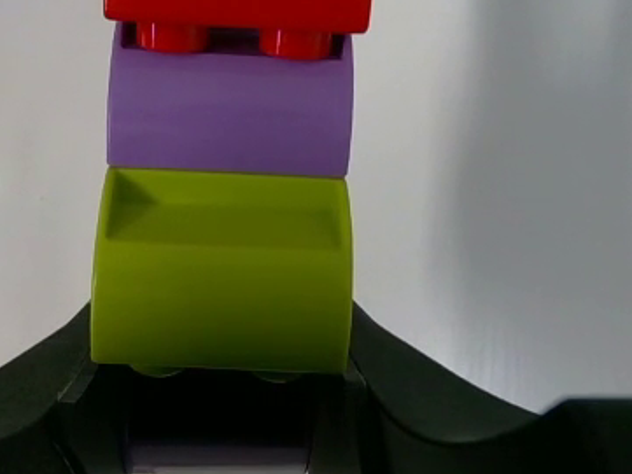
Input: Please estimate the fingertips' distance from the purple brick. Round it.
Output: Around 7 cm, I'd say.
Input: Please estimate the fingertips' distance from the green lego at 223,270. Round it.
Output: Around 7 cm, I'd say.
